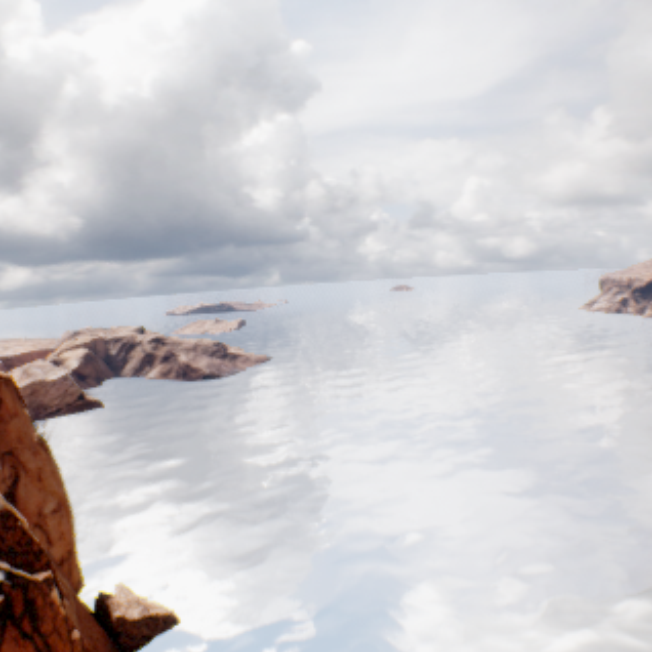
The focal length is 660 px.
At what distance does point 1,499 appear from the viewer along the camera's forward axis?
118 feet

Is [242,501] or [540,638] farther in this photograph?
[242,501]

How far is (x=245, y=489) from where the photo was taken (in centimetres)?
7944

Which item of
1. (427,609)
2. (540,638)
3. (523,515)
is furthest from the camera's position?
(523,515)

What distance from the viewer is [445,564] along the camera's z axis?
58118 millimetres

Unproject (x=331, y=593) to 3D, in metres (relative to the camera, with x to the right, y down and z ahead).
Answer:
(0.45, 20.84, 54.94)

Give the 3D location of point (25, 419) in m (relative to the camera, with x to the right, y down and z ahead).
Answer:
(-25.67, 7.66, 57.74)

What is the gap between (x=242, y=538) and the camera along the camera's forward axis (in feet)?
218

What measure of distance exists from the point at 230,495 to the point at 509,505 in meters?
30.8

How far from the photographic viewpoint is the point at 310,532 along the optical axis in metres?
66.6

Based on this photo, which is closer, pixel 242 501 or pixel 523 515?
pixel 523 515

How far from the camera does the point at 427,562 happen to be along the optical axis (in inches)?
2312

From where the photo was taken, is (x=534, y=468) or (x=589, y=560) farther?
(x=534, y=468)

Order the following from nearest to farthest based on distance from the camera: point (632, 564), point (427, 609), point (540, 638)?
point (540, 638) → point (427, 609) → point (632, 564)

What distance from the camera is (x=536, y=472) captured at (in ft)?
255

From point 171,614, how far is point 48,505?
43.2 ft

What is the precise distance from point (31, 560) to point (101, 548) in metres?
32.0

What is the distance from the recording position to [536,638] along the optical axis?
47.2 m

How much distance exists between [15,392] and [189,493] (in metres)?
27.9

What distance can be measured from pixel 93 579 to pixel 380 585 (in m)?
25.1

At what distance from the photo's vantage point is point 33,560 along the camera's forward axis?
119ft

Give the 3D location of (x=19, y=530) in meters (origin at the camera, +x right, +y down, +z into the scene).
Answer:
(-16.14, 10.51, 36.27)

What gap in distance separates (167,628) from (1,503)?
68.7 ft
